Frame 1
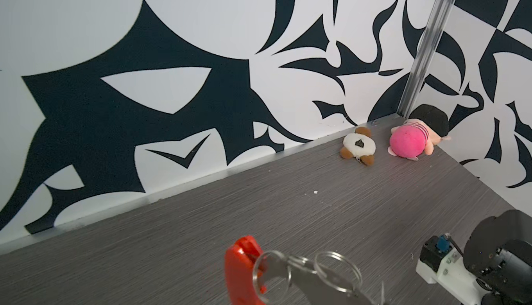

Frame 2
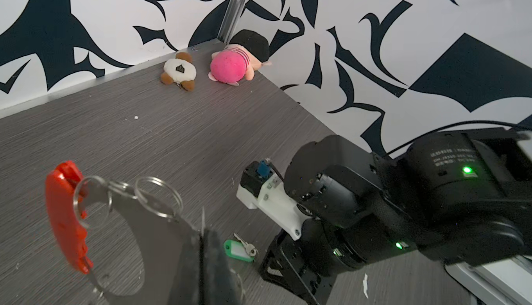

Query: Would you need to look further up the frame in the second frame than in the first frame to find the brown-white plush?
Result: yes
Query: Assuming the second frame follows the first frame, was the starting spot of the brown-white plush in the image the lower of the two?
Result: yes
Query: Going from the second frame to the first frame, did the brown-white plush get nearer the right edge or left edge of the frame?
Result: right edge
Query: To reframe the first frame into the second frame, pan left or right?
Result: right
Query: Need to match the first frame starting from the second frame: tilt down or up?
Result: up
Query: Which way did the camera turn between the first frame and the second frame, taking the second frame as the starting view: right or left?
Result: left
